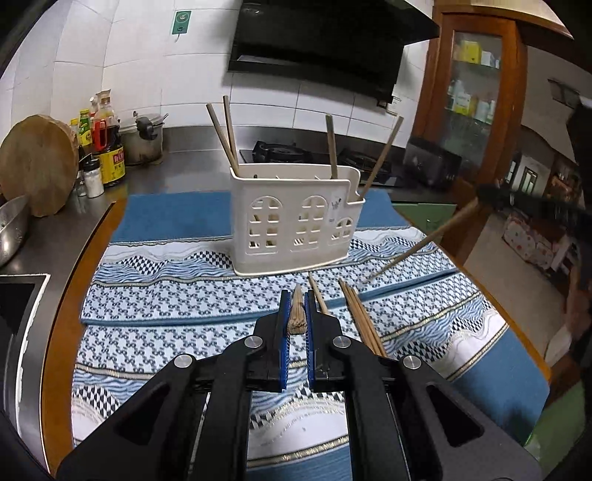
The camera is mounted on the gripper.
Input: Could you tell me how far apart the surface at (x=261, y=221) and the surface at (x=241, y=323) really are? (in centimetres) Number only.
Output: 12.6
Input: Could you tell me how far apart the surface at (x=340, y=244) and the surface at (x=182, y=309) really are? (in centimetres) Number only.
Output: 25.2
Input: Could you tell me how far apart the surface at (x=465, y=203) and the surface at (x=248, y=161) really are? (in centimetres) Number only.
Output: 118.1
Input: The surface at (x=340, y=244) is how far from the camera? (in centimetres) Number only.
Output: 36.0
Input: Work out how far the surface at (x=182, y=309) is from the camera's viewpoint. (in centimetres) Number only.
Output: 24.5
